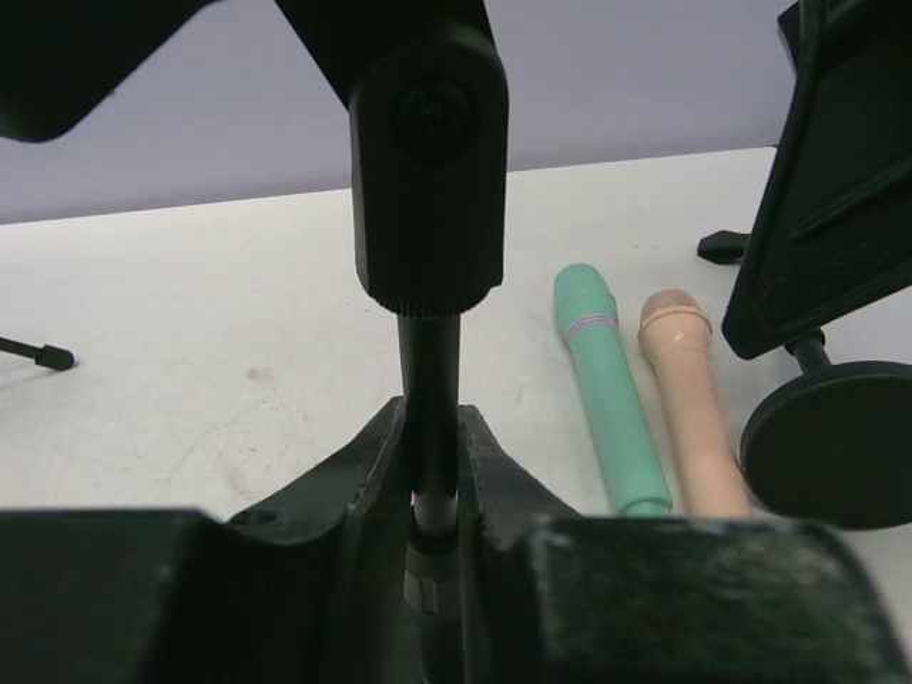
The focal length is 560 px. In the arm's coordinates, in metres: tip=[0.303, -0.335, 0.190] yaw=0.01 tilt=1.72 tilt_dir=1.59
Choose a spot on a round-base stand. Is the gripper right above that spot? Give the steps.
Round-base stand: pixel (429, 362)
Where the gripper would land: (427, 655)
Gap right in the picture: about -0.001 m
Gap up in the picture: about -0.018 m, after correcting for the viewing angle (in raw pixels, the point is above the landing spot)
Picture right, in the arm's axes = (cos(yaw), sin(yaw)) = (cos(0.01), sin(0.01)) = (1.000, 0.010)
Picture up, in the arm's axes = (-sin(yaw), cos(yaw)) = (-0.010, 1.000)
Move = gap right * picture right + gap up * picture up = -0.001 * (1.000, 0.010) + (-0.018) * (-0.010, 1.000) = (-0.001, -0.018) m
Goal = tip + move = (0.303, -0.335) + (-0.001, -0.018) = (0.302, -0.353) m
Length of the move = sqrt((-0.001)^2 + (-0.018)^2) = 0.018 m
Lined up (within 0.02 m)? 0.018 < 0.02, so yes
